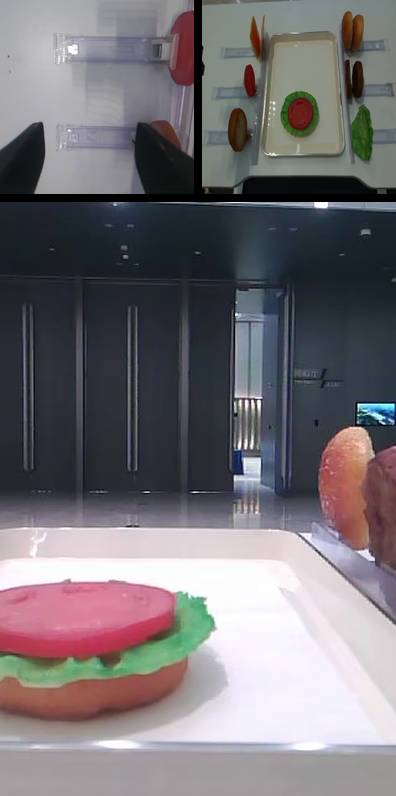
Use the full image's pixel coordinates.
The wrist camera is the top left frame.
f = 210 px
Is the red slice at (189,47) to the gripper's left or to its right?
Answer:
Right, no doubt.
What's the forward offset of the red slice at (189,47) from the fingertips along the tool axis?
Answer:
About 0.102m.
